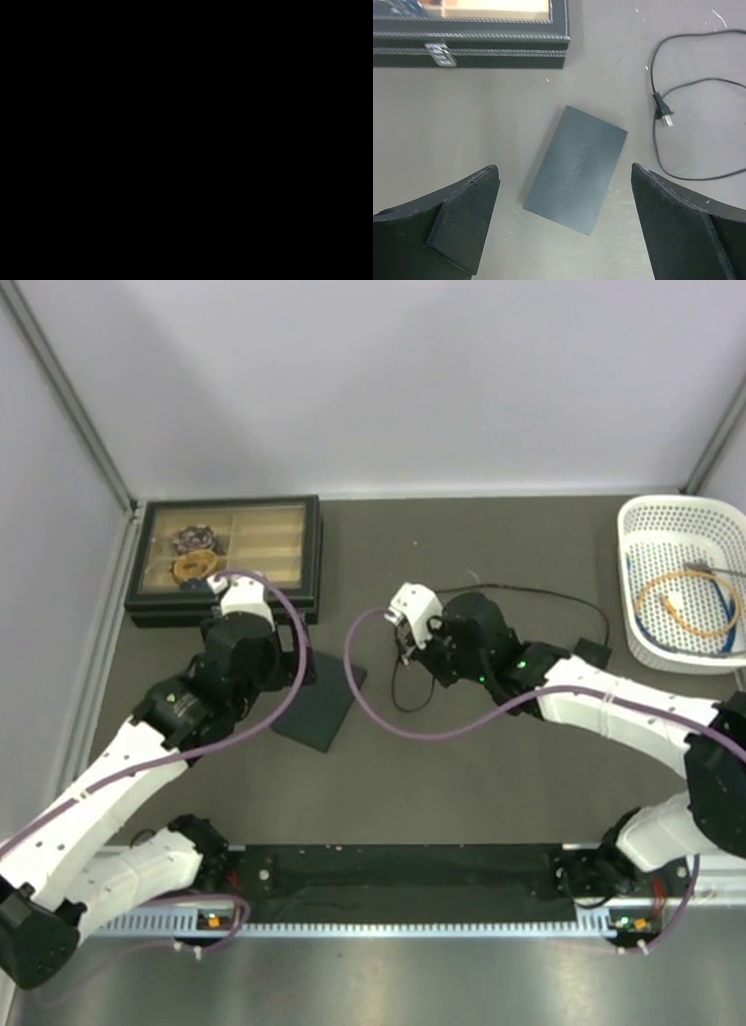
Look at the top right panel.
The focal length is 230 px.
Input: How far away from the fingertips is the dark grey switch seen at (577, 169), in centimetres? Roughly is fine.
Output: 17 centimetres
